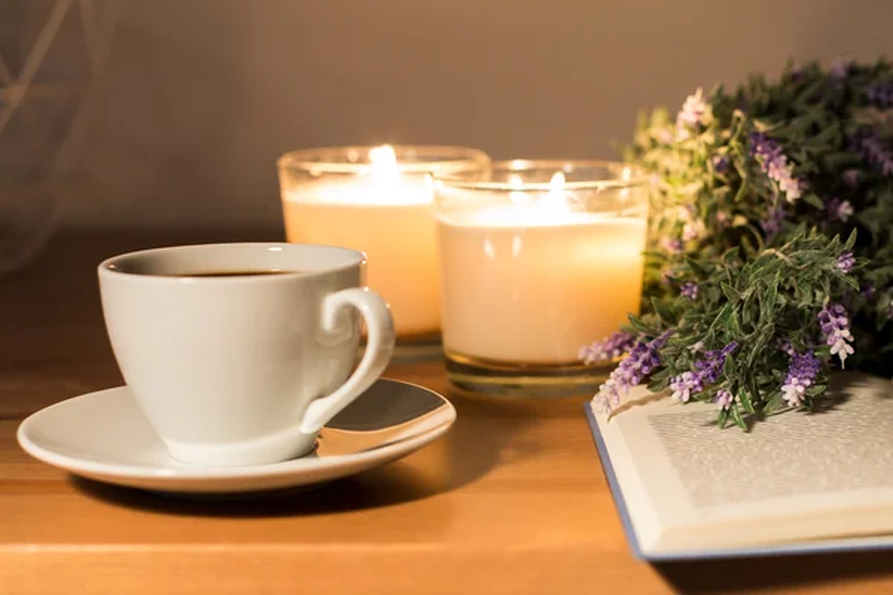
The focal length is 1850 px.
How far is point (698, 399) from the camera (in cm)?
71.3
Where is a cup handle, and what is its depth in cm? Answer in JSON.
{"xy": [369, 357], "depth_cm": 63.1}
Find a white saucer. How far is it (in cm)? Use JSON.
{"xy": [149, 466], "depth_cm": 63.3}
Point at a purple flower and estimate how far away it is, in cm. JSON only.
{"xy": [630, 372], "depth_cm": 70.5}
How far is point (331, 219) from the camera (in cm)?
81.5
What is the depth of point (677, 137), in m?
0.86
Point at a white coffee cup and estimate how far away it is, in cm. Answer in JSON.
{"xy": [244, 345], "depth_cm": 61.5}
